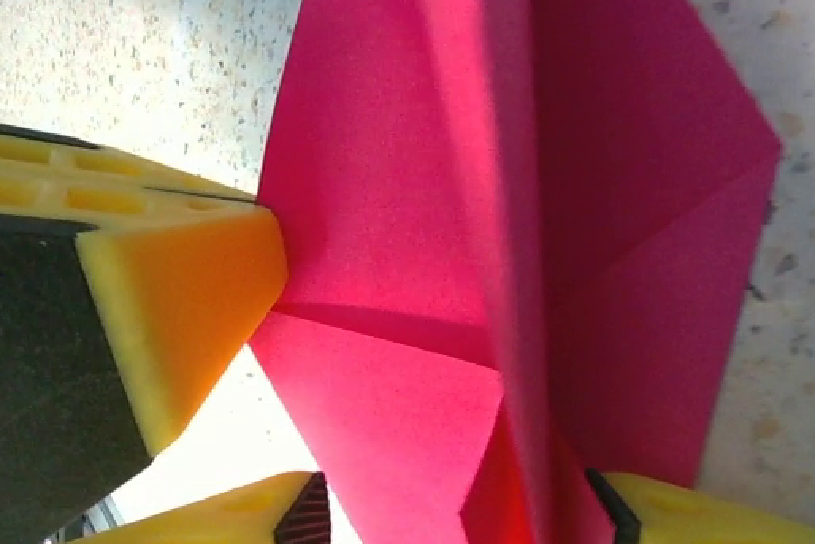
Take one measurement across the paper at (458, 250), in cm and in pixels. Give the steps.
Real size ≈ 8.3 cm
Edge pixels: (260, 201), (734, 319)
Size in pixels = √((734 - 260)² + (319 - 201)²) = 488 px
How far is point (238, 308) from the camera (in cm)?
10.0
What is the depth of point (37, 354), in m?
0.075
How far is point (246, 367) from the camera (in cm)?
18.7
